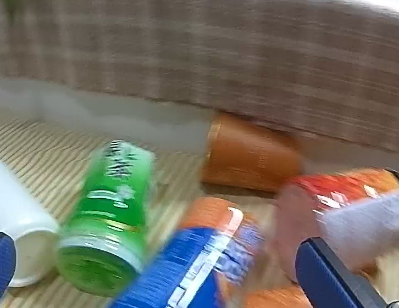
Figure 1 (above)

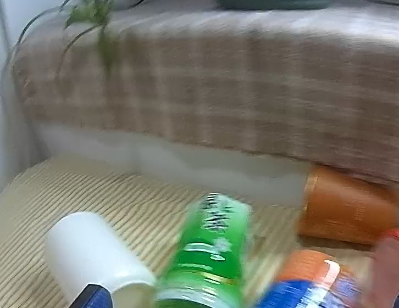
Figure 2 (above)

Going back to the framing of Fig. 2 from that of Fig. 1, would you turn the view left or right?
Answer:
left
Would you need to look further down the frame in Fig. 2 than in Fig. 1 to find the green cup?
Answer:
yes
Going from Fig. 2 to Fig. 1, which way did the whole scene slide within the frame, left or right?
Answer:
left
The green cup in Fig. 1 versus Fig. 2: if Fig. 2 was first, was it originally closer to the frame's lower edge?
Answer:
yes
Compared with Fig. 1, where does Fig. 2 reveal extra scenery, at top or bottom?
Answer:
top
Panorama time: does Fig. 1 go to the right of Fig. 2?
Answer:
yes
